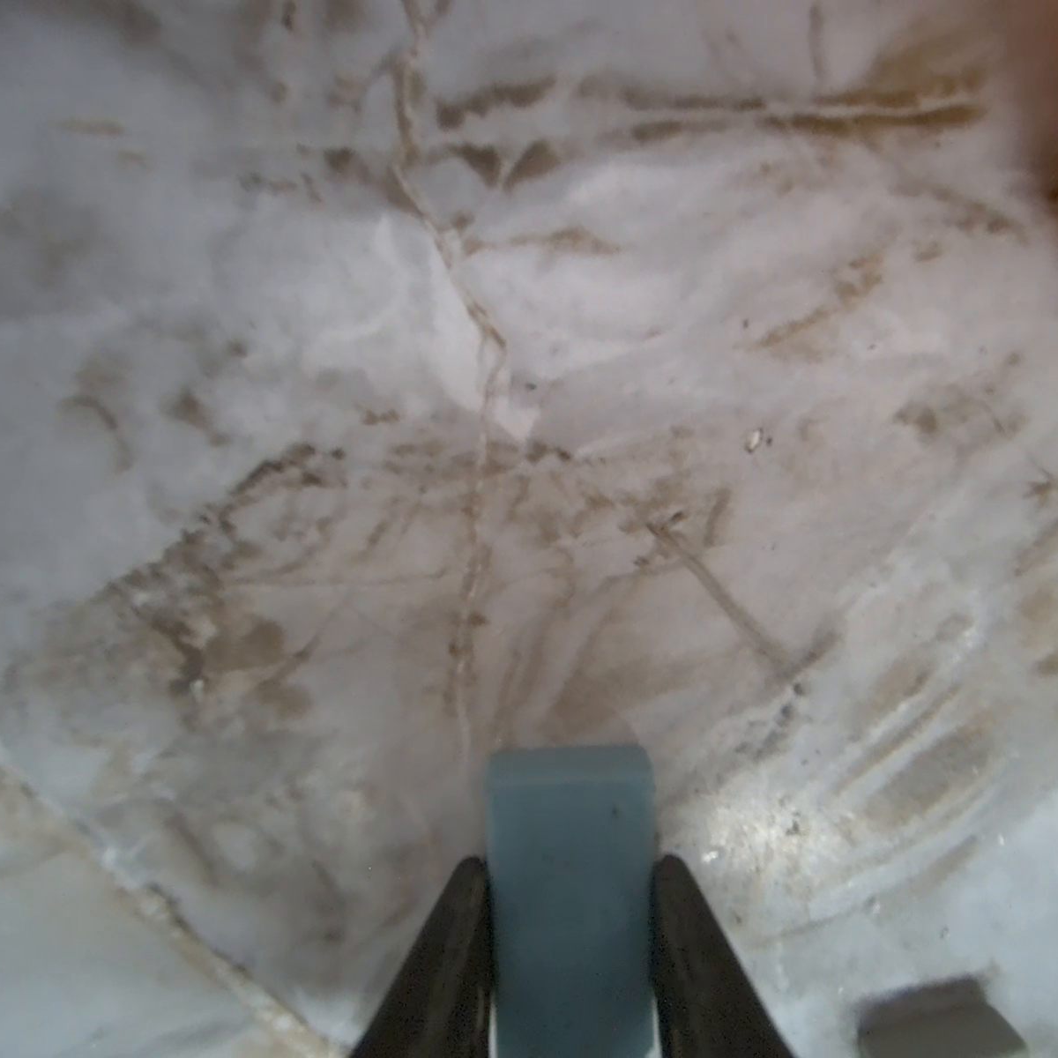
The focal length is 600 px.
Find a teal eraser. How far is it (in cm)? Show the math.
Location: (569, 828)
Endpoints: (491, 904), (651, 901)
Size in pixels = sqrt((651 - 491)^2 + (904 - 901)^2) = 160 px
True size: about 2.3 cm
Distance = focal length * true size / size in pixels = 600 * 2.3 / 160 = 8.6 cm
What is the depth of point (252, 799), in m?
0.092
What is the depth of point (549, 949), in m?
0.085
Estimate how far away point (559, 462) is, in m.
0.087
